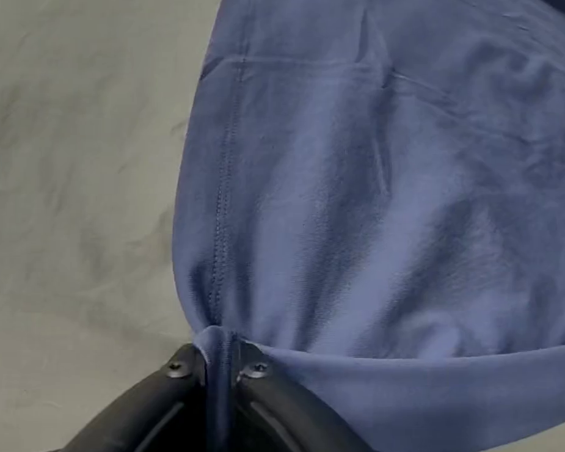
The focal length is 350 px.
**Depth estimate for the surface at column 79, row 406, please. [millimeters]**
Its depth is about 100mm.

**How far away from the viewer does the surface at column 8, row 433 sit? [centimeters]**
Approximately 8.8cm.

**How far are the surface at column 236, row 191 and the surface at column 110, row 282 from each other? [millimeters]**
Around 61mm.

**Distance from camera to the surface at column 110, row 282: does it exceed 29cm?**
No

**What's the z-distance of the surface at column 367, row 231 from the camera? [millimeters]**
It's 147mm away.

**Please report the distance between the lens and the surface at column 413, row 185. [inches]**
Depth: 6.1in.

